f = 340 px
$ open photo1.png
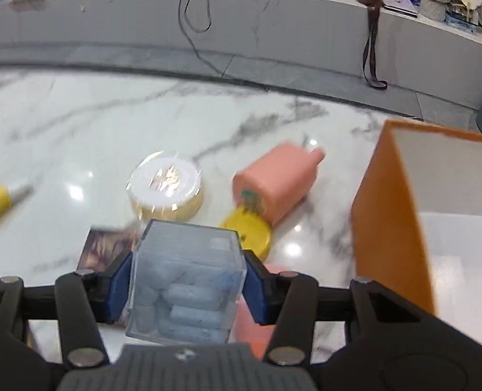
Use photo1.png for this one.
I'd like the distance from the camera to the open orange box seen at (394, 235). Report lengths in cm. 22.9
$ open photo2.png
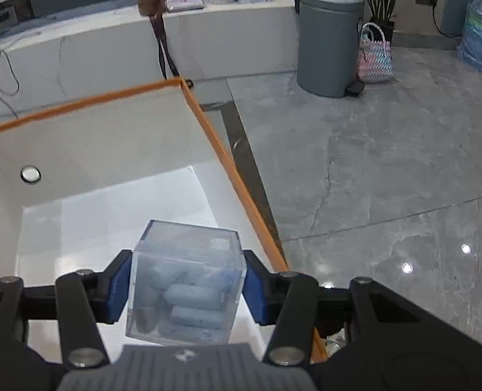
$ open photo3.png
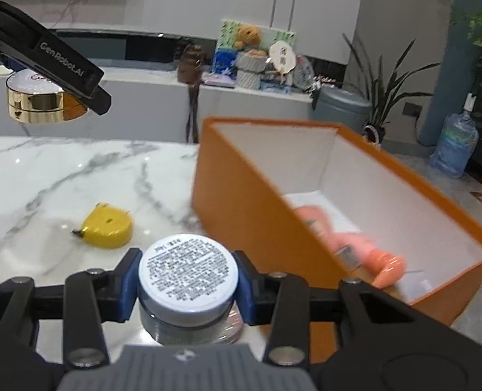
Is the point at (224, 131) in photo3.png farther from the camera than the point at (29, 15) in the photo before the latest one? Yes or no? no
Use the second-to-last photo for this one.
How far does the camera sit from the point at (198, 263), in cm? 11.5
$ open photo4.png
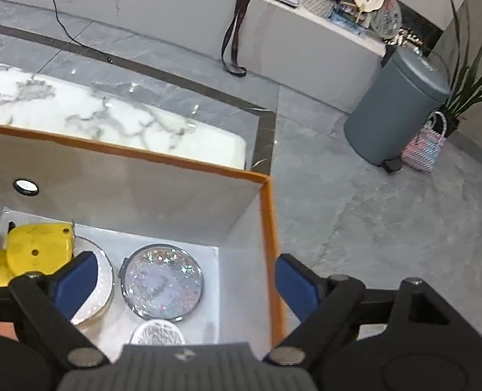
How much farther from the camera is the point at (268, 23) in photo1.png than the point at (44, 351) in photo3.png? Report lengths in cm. 102.2
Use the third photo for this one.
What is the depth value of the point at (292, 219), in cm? 24.2
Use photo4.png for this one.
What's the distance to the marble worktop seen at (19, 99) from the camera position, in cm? 34.1
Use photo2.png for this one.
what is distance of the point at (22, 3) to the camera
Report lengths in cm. 118.1
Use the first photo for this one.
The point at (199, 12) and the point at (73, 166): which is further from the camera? point at (199, 12)
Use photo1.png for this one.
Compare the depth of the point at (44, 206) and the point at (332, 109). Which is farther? point at (332, 109)
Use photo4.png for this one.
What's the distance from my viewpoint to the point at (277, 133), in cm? 113.2
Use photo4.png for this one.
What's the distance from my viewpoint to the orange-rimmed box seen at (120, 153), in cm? 21.6
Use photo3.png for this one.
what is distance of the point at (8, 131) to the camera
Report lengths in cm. 128.3
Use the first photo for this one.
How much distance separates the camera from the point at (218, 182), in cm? 37.2
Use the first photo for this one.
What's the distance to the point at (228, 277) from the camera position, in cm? 12.3
